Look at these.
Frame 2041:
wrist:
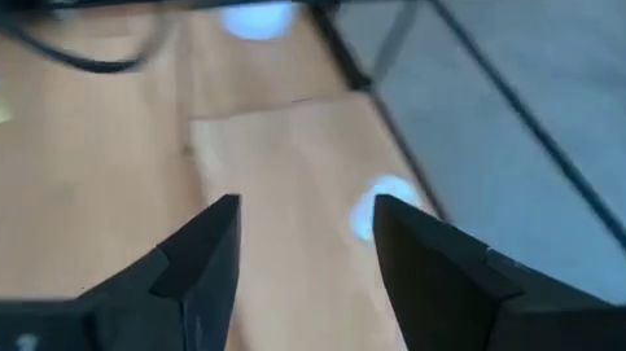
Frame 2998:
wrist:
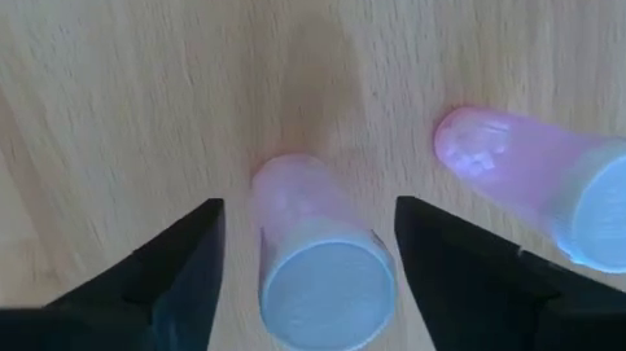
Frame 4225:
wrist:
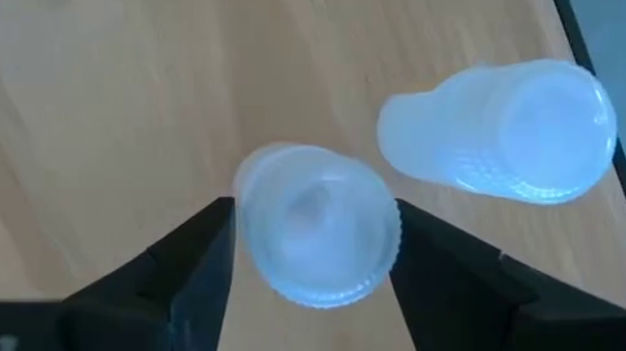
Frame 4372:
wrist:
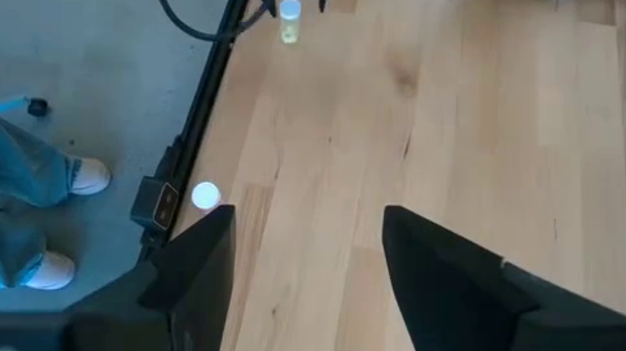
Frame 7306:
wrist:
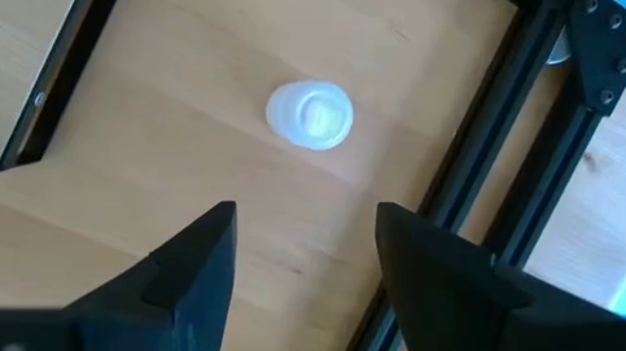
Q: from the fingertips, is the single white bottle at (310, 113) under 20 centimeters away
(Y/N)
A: Y
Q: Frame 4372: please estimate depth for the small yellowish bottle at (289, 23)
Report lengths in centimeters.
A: 50.9 centimeters
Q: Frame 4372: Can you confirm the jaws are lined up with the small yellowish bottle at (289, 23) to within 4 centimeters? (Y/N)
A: Y
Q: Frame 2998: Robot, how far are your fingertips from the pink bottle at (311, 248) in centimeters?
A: 3.3 centimeters
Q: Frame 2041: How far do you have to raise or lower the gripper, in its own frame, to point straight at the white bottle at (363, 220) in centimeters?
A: down: 12.7 centimeters
